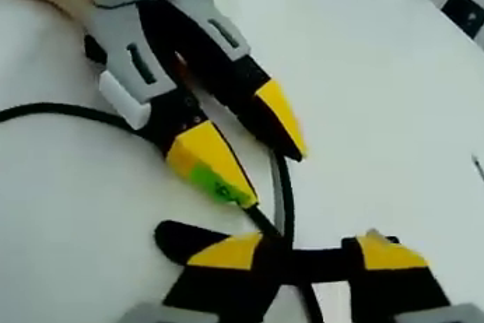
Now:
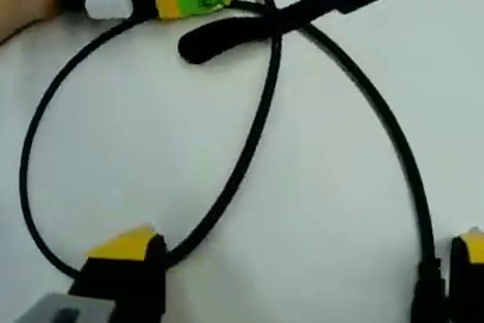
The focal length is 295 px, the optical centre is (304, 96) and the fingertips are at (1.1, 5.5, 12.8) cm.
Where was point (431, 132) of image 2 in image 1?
out of view
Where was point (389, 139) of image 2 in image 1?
out of view
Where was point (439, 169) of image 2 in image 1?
out of view
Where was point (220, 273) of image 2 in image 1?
out of view
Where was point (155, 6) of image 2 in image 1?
[170, 147]
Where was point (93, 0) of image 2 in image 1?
[110, 79]
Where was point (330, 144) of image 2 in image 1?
out of view
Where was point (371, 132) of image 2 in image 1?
out of view
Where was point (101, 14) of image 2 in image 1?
[109, 99]
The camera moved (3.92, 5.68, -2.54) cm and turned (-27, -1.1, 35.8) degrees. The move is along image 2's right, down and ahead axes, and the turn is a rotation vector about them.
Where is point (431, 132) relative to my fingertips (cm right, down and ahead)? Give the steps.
Same point in image 1: out of view, so can't triangulate
Depth ≈ 14.3 cm
Right of the camera ≈ 6.6 cm
Down from the camera ≈ 1.9 cm
From the fingertips = (right, down, depth) - fingertips = (6.6, 1.9, 14.3) - (1.1, 5.5, 12.8) = (5.5, -3.6, 1.5) cm
Between the fingers? no
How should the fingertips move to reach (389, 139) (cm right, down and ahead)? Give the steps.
Same point in image 1: out of view, so can't triangulate
Depth ≈ 14.2 cm
Right of the camera ≈ 4.3 cm
Down from the camera ≈ 2.1 cm
From the fingertips = (right, down, depth) - fingertips = (4.3, 2.1, 14.2) - (1.1, 5.5, 12.8) = (3.2, -3.4, 1.4) cm
Between the fingers? no
